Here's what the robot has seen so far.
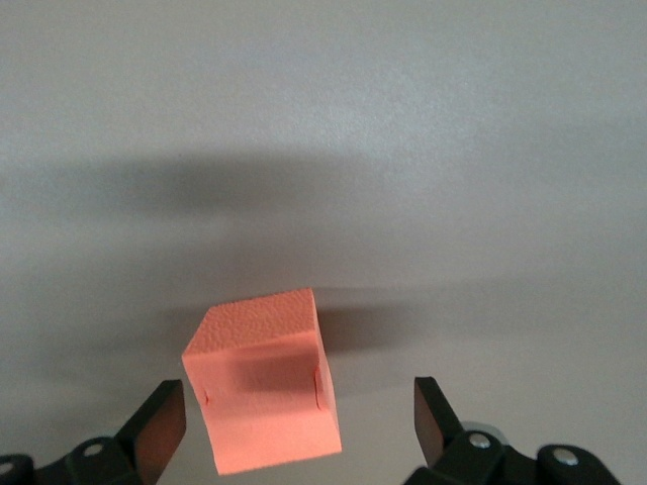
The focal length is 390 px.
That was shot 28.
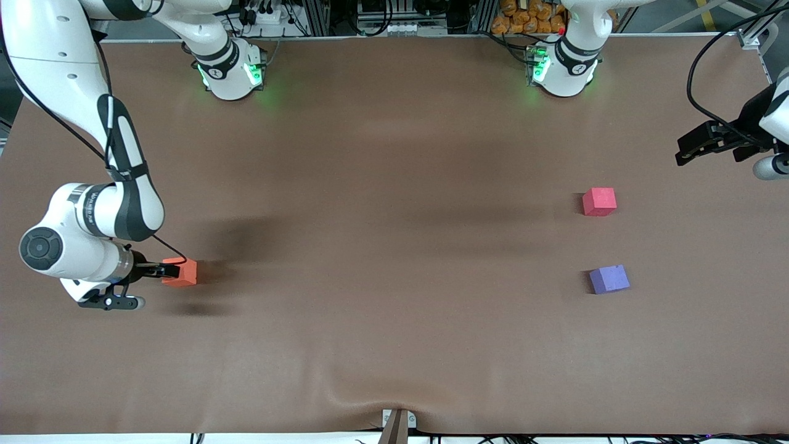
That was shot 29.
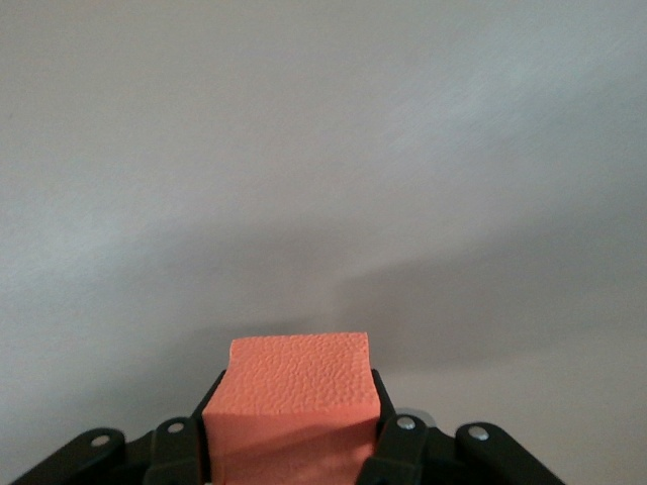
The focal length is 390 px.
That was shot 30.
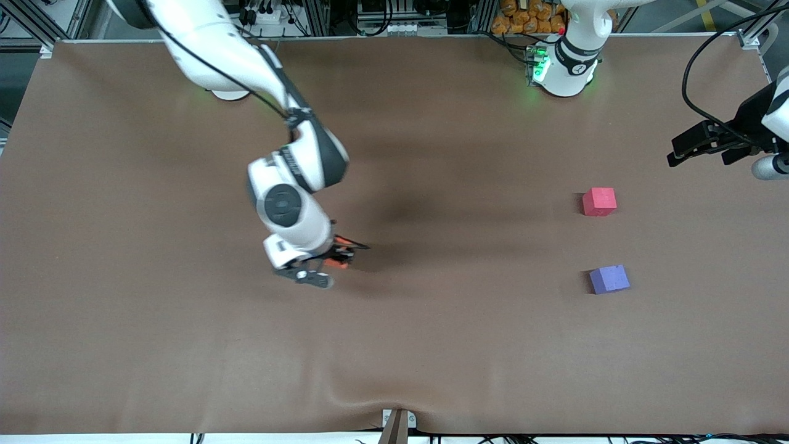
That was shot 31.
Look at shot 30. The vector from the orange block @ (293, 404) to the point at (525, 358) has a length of 178 mm.
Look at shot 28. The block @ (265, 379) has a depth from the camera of 170 mm.
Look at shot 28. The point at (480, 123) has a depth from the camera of 209 mm.
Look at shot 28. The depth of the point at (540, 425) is 252 mm.
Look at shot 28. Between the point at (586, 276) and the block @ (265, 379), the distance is 195 mm.
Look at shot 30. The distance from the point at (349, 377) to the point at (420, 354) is 120 mm.
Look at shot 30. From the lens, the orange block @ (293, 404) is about 118 mm away.
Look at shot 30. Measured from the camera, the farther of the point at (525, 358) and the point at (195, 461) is the point at (525, 358).
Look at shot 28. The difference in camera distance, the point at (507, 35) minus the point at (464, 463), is 104 mm.
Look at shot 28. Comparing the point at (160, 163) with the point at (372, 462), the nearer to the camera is the point at (160, 163).
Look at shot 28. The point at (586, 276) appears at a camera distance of 230 mm.
